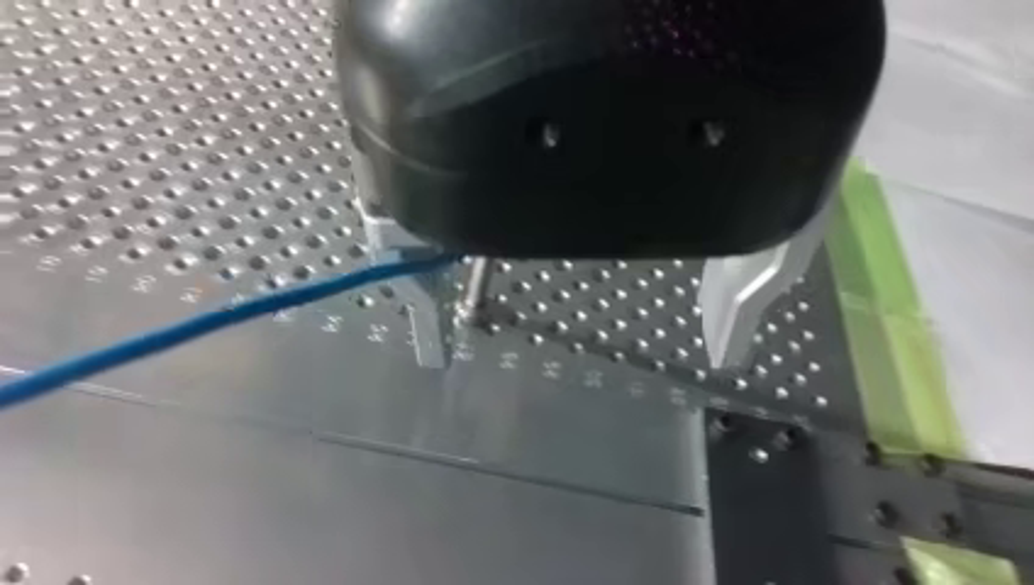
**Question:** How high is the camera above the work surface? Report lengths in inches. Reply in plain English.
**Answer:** The camera is at 10.5in.

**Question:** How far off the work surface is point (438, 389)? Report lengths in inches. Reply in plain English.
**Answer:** It's 0.0in up.

